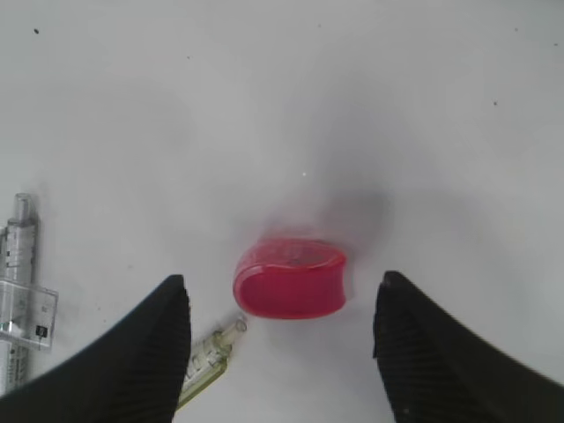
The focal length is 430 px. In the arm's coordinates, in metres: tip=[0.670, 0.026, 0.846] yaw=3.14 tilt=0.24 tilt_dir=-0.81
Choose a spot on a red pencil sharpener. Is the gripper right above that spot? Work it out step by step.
Red pencil sharpener: pixel (291, 280)
Going straight down, the gripper lands at: (300, 222)
Offset right in the image: about 0.000 m
Offset up in the image: about -0.009 m
Image right, in the arm's axes = (cos(yaw), sin(yaw)) = (cos(3.14), sin(3.14)) = (-1.000, 0.002)
Image up, in the arm's axes = (-sin(yaw), cos(yaw)) = (-0.002, -1.000)
Move = offset right * image right + offset up * image up = 0.000 * (-1.000, 0.002) + (-0.009) * (-0.002, -1.000) = (0.000, 0.009) m
Goal = tip + move = (0.670, 0.026) + (0.000, 0.009) = (0.670, 0.035) m
Distance to move = sqrt(0.000^2 + 0.009^2) = 0.009 m
Lined up (within 0.02 m)? 0.009 < 0.02, so yes
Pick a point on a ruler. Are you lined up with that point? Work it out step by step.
Ruler: pixel (23, 313)
Going straight down, the gripper lands at: (300, 222)
Offset right in the image: about -0.118 m
Offset up in the image: about -0.042 m
Image right, in the arm's axes = (cos(yaw), sin(yaw)) = (cos(3.14), sin(3.14)) = (-1.000, 0.002)
Image up, in the arm's axes = (-sin(yaw), cos(yaw)) = (-0.002, -1.000)
Move = offset right * image right + offset up * image up = -0.118 * (-1.000, 0.002) + (-0.042) * (-0.002, -1.000) = (0.118, 0.042) m
Goal = tip + move = (0.670, 0.026) + (0.118, 0.042) = (0.788, 0.068) m
Distance to move = sqrt(0.118^2 + 0.042^2) = 0.125 m
Lined up (within 0.02 m)? 0.125 >= 0.02, so no
